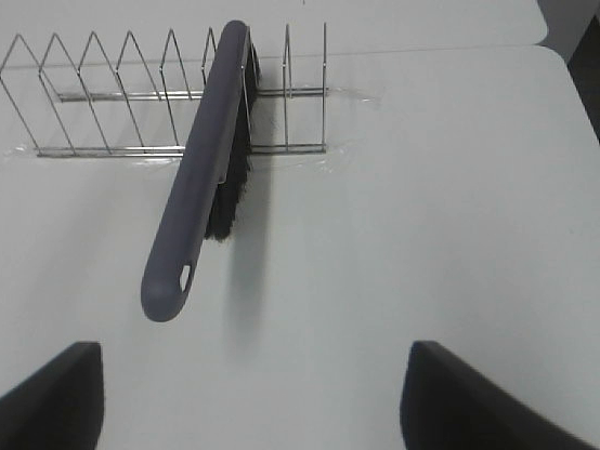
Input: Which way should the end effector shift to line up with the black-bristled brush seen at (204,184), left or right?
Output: Left.
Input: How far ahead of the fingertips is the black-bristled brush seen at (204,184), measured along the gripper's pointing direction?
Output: 26 centimetres.
